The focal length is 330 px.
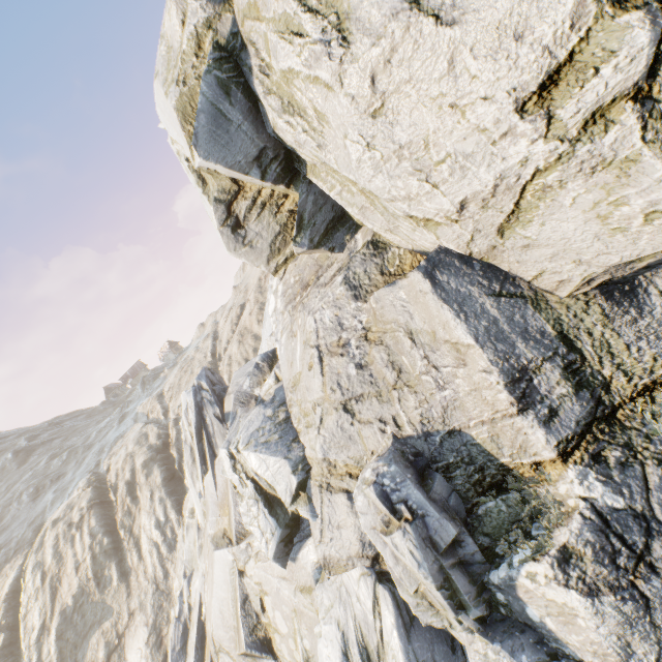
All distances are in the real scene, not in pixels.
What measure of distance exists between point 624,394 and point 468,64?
6.88m

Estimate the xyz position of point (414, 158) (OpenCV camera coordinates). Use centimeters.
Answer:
(177, -366, 704)

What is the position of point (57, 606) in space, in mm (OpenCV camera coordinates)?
(-21026, 21185, 25438)

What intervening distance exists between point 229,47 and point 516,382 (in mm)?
11752

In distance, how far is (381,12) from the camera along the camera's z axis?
5754 mm

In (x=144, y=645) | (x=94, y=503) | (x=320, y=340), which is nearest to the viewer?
(x=320, y=340)

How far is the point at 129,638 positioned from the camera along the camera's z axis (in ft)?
69.6

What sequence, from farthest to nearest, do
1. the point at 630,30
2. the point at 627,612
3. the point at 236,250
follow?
the point at 236,250, the point at 627,612, the point at 630,30

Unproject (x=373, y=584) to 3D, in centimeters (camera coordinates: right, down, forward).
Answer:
(124, 734, 956)

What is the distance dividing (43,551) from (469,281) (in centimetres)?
4374

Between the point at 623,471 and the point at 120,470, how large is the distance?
40.4 metres

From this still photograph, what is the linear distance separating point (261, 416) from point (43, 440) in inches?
3351

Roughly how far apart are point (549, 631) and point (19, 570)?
4711 cm

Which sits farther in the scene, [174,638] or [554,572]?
[174,638]

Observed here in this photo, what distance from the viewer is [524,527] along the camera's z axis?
7285 millimetres

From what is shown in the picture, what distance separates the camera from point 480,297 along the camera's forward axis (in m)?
7.95

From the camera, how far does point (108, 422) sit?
61000 millimetres

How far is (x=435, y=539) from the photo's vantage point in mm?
7668

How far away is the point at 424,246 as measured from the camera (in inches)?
360

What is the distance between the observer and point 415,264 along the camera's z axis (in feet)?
31.9

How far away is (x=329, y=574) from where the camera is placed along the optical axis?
11.0 meters

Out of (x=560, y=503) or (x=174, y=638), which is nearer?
(x=560, y=503)

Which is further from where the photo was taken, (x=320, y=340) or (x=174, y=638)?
(x=174, y=638)
